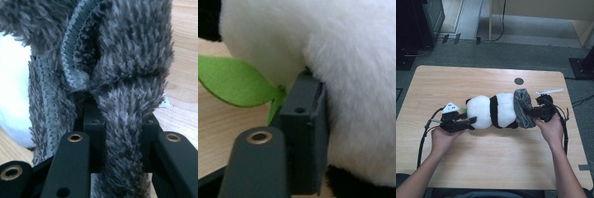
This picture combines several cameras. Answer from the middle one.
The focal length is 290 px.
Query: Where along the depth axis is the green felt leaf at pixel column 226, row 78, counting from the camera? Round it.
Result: ~12 cm
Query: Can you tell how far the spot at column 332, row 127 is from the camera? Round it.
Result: ~9 cm
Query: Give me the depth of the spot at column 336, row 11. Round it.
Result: ~8 cm
